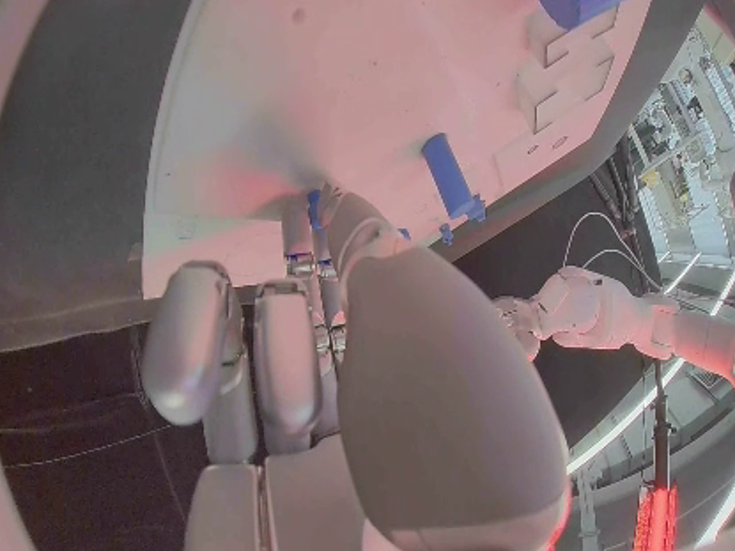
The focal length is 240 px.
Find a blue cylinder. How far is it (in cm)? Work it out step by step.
Location: (457, 197)
Opposite edges: (432, 138), (463, 213)
Size in pixels = √((463 − 432)² + (213 − 138)²) = 81 px
Actual size ≈ 4.1 cm
Distance = focal length × actual size ÷ size in pixels = 240 × 4.1 ÷ 81 = 12.1 cm
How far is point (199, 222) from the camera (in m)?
0.107
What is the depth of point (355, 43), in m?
0.069
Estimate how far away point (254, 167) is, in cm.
9.7
